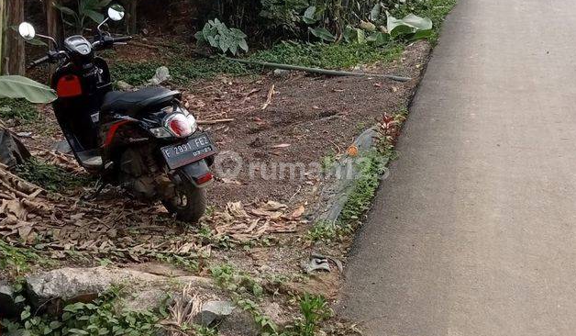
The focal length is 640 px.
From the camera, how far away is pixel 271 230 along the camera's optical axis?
4386 mm

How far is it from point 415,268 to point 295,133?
249 centimetres

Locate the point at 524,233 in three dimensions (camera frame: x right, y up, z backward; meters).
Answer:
(1.54, -0.43, -4.16)

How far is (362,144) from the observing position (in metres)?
5.54

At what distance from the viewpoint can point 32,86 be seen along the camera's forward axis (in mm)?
4094

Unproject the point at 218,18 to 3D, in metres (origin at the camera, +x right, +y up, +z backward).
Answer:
(-1.05, 2.25, -9.75)

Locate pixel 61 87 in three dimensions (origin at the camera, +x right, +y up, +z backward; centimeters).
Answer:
(-175, 62, -501)

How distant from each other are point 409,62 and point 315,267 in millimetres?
4750

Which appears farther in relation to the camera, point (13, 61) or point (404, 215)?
point (13, 61)

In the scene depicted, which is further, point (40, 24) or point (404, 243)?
point (40, 24)

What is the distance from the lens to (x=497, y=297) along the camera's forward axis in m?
3.53

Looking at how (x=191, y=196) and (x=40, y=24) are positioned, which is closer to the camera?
(x=191, y=196)

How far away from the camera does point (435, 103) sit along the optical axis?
262 inches

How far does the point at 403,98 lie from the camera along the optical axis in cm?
672

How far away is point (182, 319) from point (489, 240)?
6.74 feet

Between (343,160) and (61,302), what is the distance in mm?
2658

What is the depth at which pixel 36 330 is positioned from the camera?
3264 millimetres

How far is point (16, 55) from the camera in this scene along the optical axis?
790 cm

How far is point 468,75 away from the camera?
752 centimetres

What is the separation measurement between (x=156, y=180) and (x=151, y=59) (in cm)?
518

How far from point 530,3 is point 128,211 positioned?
9.50m

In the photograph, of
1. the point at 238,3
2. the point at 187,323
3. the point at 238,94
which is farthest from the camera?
the point at 238,3

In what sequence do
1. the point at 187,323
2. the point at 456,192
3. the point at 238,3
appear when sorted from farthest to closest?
the point at 238,3 > the point at 456,192 > the point at 187,323
